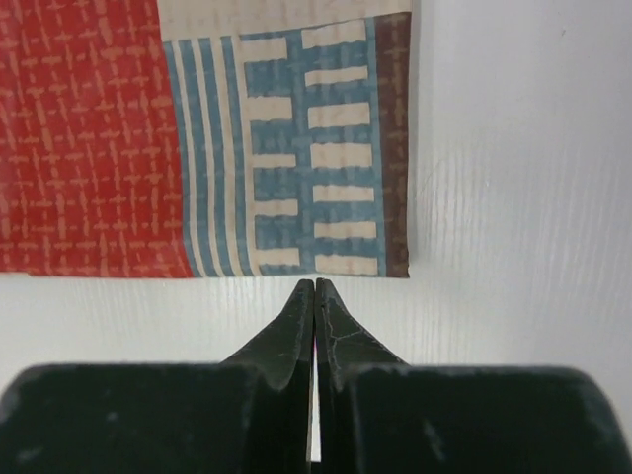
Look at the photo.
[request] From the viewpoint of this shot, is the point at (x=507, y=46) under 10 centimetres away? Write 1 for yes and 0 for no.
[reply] 0
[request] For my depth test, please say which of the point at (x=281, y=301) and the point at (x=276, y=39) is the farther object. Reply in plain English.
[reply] Seen from the camera, of the point at (x=281, y=301) and the point at (x=276, y=39) the further one is the point at (x=281, y=301).
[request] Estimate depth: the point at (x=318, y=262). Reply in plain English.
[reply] Along the camera's viewing axis, the point at (x=318, y=262) is 23.2 centimetres out.
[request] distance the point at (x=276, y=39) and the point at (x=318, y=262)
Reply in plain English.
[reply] Measured point to point, the point at (x=276, y=39) and the point at (x=318, y=262) are 11.6 centimetres apart.
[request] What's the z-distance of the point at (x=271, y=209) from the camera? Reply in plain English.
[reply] From the lens, the point at (x=271, y=209) is about 23.3 centimetres away.
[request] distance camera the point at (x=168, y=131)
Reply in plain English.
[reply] The distance between the lens and the point at (x=168, y=131) is 23.2 centimetres.
